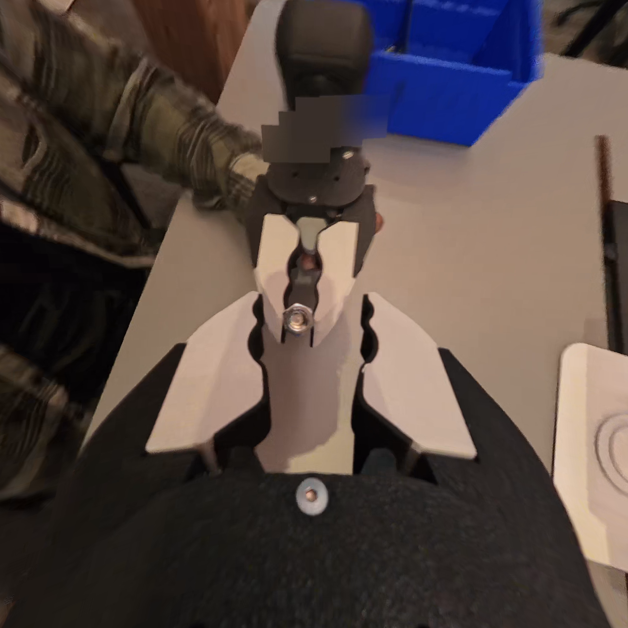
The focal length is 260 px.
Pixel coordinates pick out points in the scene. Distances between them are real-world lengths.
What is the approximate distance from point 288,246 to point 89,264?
28.1cm

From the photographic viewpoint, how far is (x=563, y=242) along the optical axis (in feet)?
1.20

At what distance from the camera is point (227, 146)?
283 millimetres

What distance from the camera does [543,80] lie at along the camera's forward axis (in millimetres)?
436

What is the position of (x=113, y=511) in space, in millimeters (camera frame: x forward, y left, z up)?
(50, 38, -37)

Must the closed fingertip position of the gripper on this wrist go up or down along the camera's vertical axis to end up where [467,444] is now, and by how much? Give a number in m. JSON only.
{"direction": "down", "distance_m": 0.040}

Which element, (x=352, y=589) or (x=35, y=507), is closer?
(x=352, y=589)

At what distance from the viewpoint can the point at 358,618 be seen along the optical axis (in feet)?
0.12

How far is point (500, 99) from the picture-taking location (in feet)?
1.05

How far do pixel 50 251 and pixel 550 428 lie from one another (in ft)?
1.92

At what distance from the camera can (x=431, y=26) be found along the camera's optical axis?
0.41 m

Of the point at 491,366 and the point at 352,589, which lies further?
the point at 491,366

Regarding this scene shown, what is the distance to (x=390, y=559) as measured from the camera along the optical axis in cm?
4.2

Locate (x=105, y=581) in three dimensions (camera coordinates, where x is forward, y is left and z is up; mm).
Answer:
(39, 31, -40)

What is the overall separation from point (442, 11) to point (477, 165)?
0.24 m

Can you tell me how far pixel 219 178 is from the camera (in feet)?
0.98

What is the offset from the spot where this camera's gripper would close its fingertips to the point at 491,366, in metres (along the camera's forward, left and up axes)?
(0.175, -0.215, -0.073)

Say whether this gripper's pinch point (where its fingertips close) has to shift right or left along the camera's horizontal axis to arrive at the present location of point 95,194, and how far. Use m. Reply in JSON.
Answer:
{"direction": "left", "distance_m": 0.264}

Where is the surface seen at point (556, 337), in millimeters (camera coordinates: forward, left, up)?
(331, -304, -30)

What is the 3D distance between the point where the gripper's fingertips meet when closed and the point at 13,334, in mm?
344

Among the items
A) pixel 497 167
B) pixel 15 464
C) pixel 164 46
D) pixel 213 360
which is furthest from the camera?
pixel 164 46

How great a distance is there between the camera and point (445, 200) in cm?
37.4

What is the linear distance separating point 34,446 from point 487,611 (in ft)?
1.43

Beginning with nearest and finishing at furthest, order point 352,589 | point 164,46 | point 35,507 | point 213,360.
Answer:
1. point 352,589
2. point 213,360
3. point 35,507
4. point 164,46

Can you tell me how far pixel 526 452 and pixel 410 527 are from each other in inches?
1.44

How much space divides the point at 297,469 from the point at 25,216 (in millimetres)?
369

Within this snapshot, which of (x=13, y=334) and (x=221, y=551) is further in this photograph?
(x=13, y=334)
